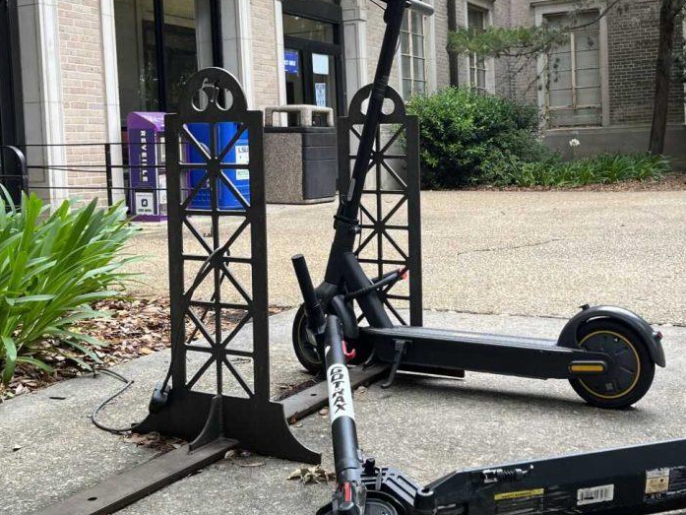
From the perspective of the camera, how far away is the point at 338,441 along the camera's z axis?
85.4 inches

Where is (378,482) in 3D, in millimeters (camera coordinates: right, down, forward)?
(100, 608, 2232)

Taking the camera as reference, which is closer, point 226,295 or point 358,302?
point 358,302

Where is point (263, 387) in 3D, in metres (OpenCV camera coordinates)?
(-0.28, 0.46, 2.95)

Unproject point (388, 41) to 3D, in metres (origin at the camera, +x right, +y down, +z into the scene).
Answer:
(0.20, -0.94, 3.45)

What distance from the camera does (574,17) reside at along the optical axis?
15348mm

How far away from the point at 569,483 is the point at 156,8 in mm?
10271

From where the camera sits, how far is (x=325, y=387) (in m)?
3.57

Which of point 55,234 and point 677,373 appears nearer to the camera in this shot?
point 677,373

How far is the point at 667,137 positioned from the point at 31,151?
44.5 ft

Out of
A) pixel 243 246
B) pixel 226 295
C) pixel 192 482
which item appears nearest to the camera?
pixel 192 482

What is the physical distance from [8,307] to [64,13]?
254 inches

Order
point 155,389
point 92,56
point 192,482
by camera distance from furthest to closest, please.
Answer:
1. point 92,56
2. point 155,389
3. point 192,482

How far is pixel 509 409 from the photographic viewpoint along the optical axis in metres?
3.33

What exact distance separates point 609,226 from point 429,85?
9.31 m

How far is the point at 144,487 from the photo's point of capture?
2.68 m

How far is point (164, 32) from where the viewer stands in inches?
447

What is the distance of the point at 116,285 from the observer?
5476 mm

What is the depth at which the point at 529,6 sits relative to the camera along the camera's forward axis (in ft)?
68.5

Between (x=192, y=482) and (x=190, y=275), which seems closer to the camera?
(x=192, y=482)

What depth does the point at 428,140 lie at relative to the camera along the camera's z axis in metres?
14.9

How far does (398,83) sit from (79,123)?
325 inches

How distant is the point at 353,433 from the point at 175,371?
1.11 meters
